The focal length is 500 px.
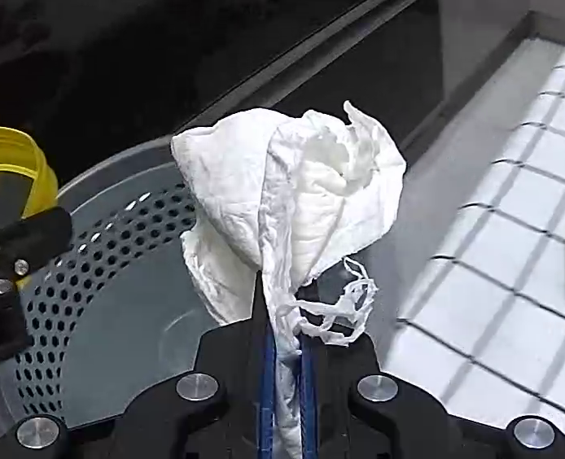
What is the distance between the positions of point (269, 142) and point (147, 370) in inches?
15.22

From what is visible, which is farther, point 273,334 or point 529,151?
point 529,151

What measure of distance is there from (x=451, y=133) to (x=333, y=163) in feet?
3.073

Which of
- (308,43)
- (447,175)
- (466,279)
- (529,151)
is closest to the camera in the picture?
(466,279)

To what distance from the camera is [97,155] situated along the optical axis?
17.47 inches

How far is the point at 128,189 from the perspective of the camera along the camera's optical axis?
14.77 inches

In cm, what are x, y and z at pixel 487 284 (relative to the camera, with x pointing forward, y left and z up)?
(25.2, -10.9, -3.1)

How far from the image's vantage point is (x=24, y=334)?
0.398ft

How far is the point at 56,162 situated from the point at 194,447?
402 mm

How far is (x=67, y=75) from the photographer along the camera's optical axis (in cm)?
38.6

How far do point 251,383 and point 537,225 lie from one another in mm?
240

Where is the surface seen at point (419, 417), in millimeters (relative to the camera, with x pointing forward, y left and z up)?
(75, -22, -31)

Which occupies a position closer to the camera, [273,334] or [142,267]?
[273,334]

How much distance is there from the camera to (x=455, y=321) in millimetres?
241

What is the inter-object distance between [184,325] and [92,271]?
0.384 ft

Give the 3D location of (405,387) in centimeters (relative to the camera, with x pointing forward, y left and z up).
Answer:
(8.4, -2.1, -2.8)

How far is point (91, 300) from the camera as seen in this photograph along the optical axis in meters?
0.387

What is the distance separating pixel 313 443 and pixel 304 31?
1.837 ft

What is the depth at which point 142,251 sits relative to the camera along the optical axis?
40.8 centimetres

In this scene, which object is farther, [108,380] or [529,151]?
[108,380]

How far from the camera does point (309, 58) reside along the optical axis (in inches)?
23.55

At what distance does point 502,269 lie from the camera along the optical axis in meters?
0.256

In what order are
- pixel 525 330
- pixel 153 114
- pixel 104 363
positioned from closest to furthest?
pixel 525 330 < pixel 104 363 < pixel 153 114
